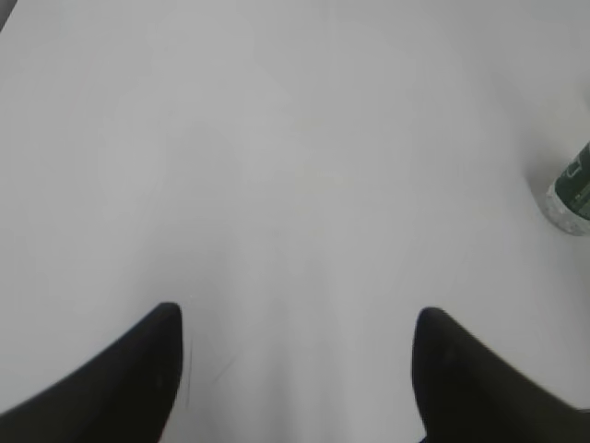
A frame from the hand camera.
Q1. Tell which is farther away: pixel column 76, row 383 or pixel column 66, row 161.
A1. pixel column 66, row 161

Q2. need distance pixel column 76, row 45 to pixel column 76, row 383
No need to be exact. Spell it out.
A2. fifty-four centimetres

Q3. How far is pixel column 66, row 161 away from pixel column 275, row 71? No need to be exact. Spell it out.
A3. twenty-four centimetres

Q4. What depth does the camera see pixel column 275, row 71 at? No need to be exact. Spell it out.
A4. fifty-two centimetres

